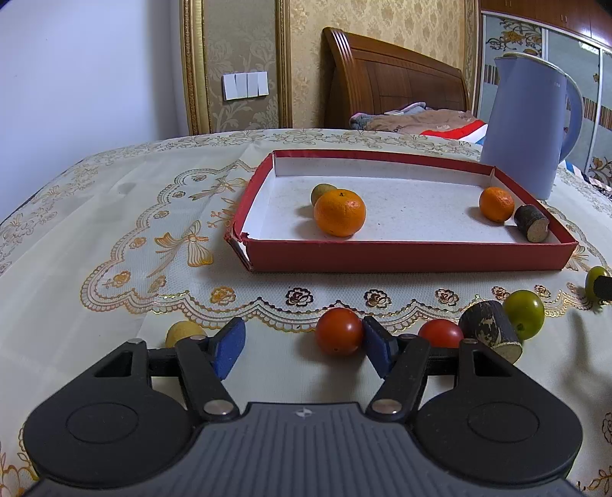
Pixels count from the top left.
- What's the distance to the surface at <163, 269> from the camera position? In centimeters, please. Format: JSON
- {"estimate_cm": 21.6}
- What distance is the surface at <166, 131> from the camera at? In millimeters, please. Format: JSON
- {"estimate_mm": 832}
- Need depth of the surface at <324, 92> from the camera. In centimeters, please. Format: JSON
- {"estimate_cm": 115.3}
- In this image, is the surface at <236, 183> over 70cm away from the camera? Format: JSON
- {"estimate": false}
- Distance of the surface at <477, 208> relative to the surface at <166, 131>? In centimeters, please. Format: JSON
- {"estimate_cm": 93.4}
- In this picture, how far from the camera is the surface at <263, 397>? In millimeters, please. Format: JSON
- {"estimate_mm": 136}
